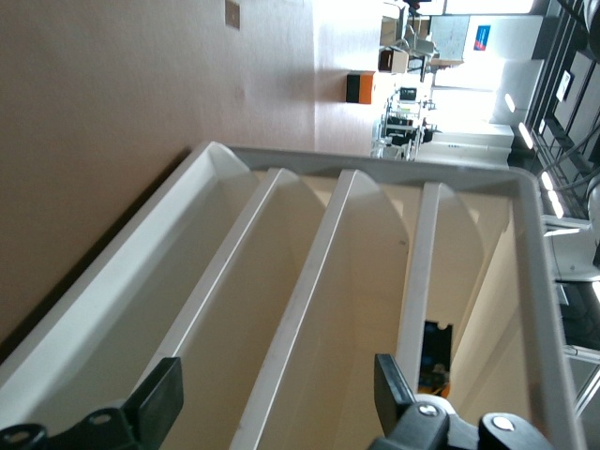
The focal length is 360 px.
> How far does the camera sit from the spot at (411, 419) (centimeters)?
10.3 cm
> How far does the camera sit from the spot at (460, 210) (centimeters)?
29.5 cm
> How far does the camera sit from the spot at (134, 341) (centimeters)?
26.6 cm
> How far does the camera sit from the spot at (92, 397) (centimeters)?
23.3 cm
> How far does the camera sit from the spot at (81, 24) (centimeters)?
21.6 cm
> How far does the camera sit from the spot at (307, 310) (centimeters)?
21.9 cm
